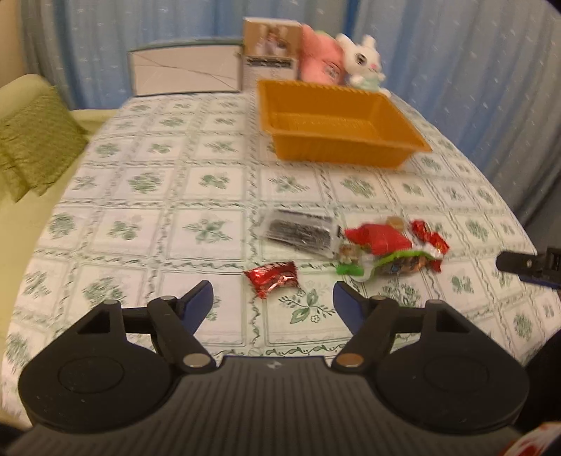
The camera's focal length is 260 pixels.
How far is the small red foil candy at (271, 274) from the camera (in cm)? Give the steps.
True size ≈ 2.5 cm
Endpoints: (268, 263), (276, 288)
Size in the image = sqrt((276 - 268)^2 + (288 - 263)^2) = 26 px
Depth = focal length * true size / size in the image = 260 * 2.5 / 26 = 25.0 cm
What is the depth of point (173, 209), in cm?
29.9
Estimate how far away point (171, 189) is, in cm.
32.1
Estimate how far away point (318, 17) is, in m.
0.603
